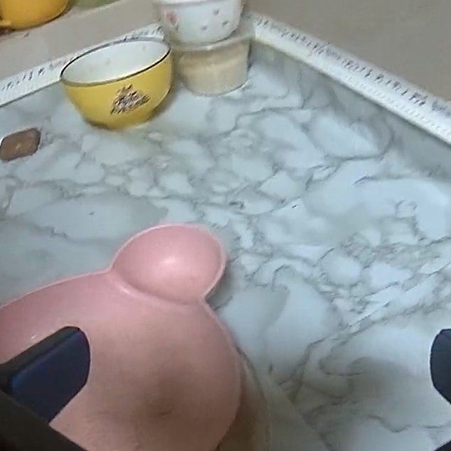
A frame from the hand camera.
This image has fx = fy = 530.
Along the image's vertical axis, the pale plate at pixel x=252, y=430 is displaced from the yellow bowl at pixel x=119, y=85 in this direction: down.
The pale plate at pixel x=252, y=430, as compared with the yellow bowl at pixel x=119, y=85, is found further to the right in the image.
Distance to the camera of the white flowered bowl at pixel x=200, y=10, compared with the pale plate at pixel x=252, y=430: farther.
